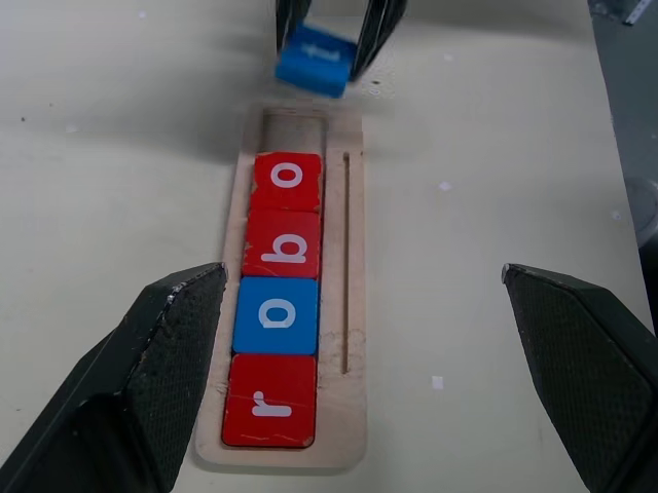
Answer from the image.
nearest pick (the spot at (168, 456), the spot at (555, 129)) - The spot at (168, 456)
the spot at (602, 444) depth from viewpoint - 65 mm
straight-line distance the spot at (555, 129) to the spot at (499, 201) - 64 mm
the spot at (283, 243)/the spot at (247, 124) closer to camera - The spot at (283, 243)
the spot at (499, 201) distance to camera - 195 mm
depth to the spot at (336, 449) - 141 mm
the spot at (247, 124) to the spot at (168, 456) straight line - 171 mm
